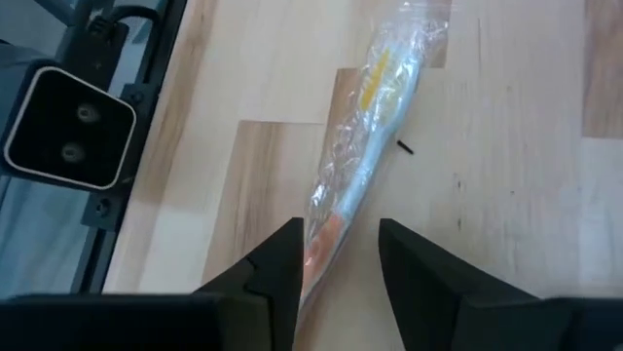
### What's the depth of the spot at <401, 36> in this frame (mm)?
131 mm.

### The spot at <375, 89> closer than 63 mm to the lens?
No.

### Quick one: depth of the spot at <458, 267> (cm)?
6.9 cm.

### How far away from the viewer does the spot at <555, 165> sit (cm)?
10.2 cm.

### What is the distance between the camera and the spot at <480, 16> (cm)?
12.2 cm.

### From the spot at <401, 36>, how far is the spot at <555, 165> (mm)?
75 mm.

